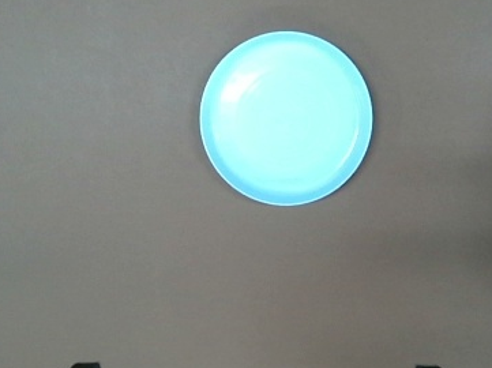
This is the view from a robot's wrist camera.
[INFO] the light blue plate width (real): 18.4 cm
[INFO] range to the light blue plate: 57.8 cm
